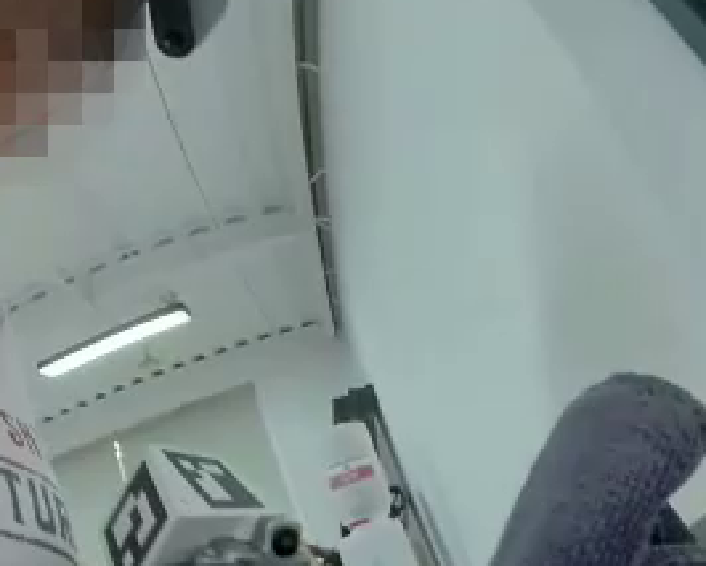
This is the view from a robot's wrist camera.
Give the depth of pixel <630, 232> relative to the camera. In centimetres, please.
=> 28.1 cm.
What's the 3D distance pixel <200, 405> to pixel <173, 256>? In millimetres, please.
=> 2100 mm.
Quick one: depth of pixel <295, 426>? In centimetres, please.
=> 405.6 cm.
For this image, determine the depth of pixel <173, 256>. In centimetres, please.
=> 289.0 cm.
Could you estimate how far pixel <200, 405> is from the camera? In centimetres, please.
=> 436.4 cm.
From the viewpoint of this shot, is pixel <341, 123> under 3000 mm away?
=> Yes.
